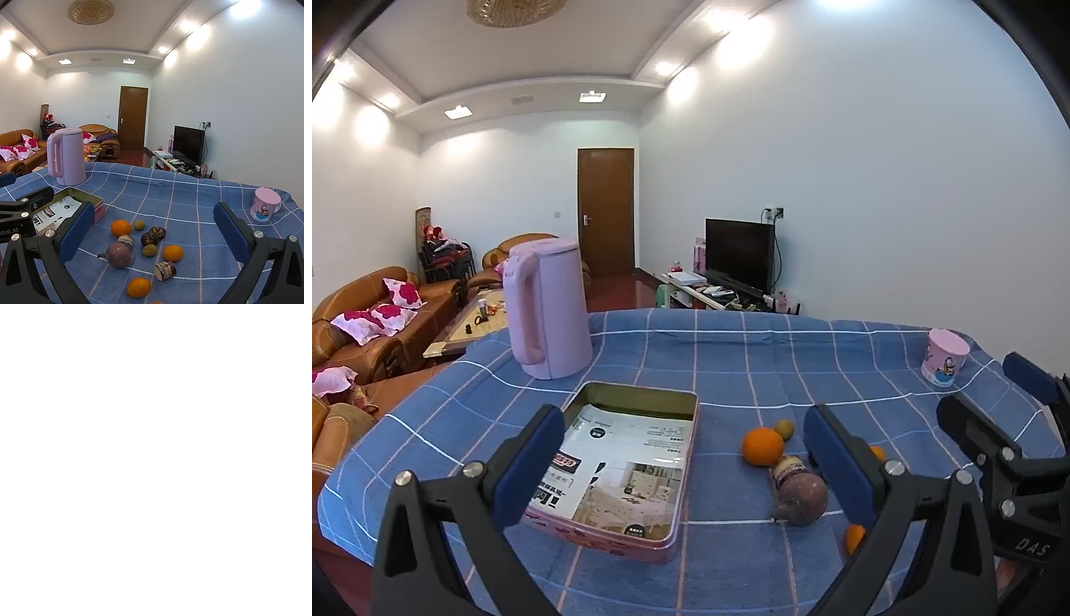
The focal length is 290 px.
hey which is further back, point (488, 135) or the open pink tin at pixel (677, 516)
point (488, 135)
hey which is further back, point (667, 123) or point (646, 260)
point (646, 260)
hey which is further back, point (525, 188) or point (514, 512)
point (525, 188)
